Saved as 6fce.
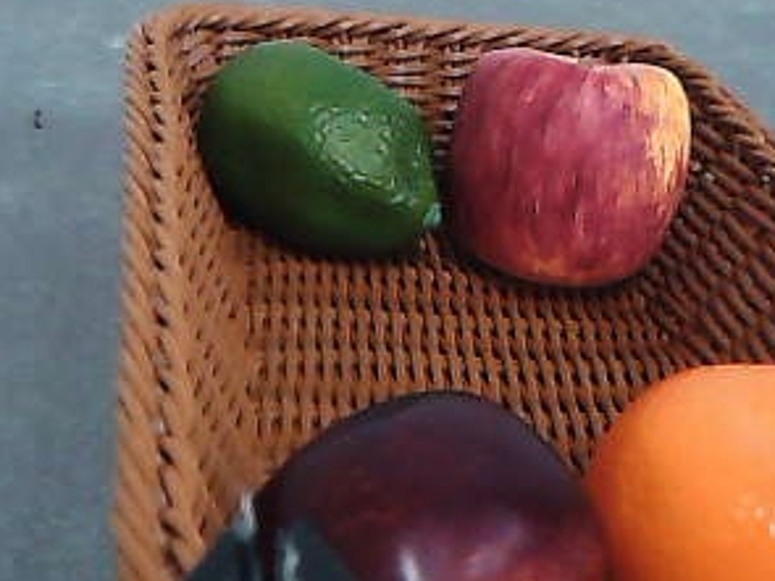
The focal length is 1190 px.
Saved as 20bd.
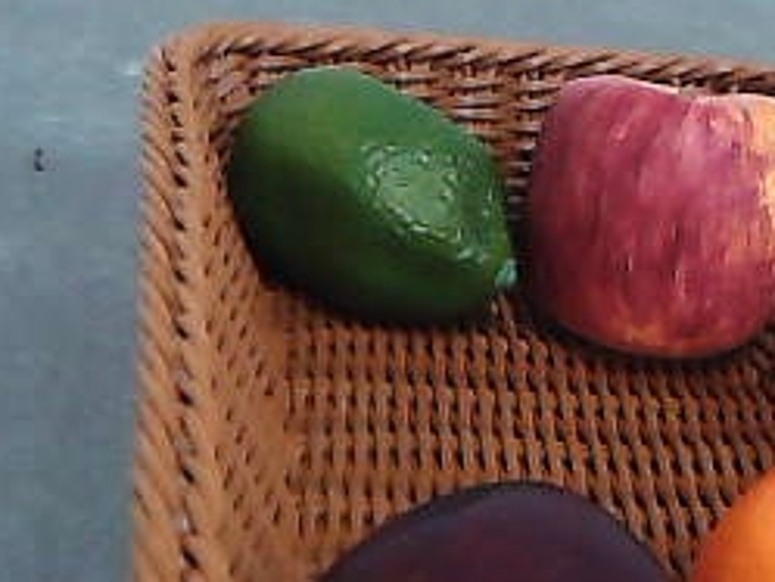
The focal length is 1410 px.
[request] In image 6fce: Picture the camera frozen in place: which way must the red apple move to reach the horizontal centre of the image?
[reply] left
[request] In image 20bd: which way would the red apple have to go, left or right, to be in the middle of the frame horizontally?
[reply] left
